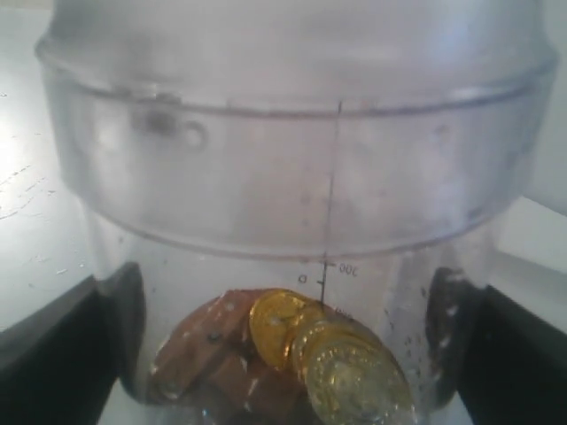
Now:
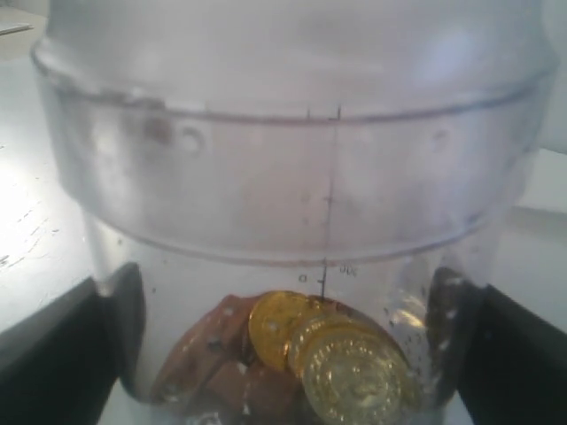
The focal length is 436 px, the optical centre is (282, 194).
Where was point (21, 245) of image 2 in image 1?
[15, 200]
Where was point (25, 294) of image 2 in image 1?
[14, 250]
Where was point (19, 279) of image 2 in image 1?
[10, 233]
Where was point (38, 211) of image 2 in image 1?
[35, 168]
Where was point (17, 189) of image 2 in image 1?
[15, 142]
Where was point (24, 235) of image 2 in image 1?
[19, 189]
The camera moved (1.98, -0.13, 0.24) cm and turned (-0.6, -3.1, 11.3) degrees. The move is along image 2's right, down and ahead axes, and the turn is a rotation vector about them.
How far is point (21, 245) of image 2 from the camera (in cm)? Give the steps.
In image 1: (15, 200)
Lens distortion: small
Corrected for the turn = (15, 200) rotated by (0.6, 3.1, -11.3) degrees = (52, 244)
Disparity in x = 52 - 21 = 31 px
Pixels from centre = 52 - 282 = -230 px
Depth = (focal length * move right - pixels from centre * move ahead) / disparity = (436 * 1.98 - (-230) * 0.24) / 31 = (863.28 - (-55.2)) / 31 = 918.48 / 31 = 29.6 cm
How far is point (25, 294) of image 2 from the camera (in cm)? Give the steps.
In image 1: (14, 250)
Lens distortion: small
Corrected for the turn = (14, 250) rotated by (0.6, 3.1, -11.3) degrees = (61, 291)
Disparity in x = 61 - 25 = 36 px
Pixels from centre = 61 - 282 = -221 px
Depth = (focal length * move right - pixels from centre * move ahead) / disparity = (436 * 1.98 - (-221) * 0.24) / 36 = (863.28 - (-53.04)) / 36 = 916.32 / 36 = 25.5 cm
